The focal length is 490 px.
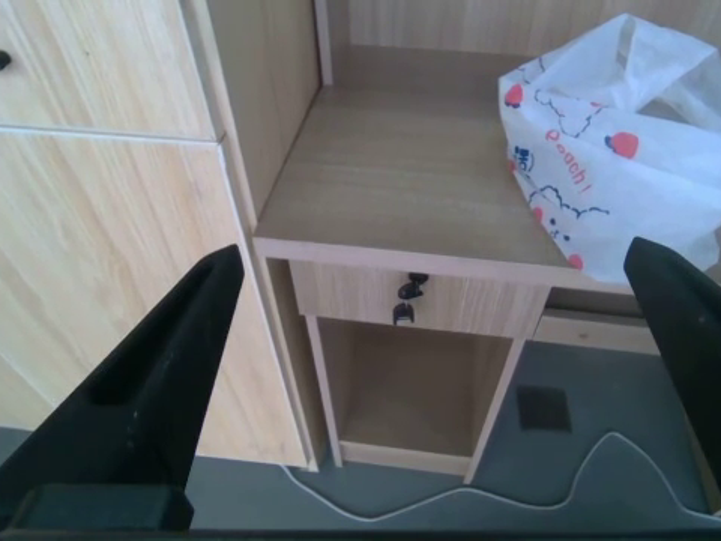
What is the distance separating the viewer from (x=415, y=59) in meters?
0.755

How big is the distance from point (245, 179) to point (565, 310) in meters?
0.375

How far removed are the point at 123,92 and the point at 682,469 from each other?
1173 millimetres

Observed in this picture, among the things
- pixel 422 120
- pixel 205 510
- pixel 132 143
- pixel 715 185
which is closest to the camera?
pixel 715 185

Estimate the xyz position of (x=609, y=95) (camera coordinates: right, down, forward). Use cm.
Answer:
(30.0, -21.1, 58.5)

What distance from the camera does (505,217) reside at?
20.56 inches

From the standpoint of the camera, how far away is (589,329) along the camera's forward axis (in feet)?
1.822

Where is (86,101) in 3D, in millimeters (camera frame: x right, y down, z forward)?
(-225, -139, 420)

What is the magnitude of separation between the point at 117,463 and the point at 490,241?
18.11 inches

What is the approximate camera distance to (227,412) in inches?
32.13

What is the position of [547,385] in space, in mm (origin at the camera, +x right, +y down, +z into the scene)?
(429, 264, 1107)

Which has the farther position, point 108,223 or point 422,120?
point 422,120

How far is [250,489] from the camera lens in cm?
99.7

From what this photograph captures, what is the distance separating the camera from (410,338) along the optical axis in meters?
1.073

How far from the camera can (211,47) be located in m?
0.385

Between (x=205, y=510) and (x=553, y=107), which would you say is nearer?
(x=553, y=107)

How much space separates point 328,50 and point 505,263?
0.396 meters

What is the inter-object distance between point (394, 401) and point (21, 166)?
72.9 centimetres

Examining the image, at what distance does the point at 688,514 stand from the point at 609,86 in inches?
33.79

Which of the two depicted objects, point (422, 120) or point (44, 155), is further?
point (422, 120)

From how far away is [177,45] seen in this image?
370 mm

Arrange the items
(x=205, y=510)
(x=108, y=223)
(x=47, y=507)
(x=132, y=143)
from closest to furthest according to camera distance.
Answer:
(x=47, y=507), (x=132, y=143), (x=108, y=223), (x=205, y=510)

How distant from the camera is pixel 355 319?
0.600 metres
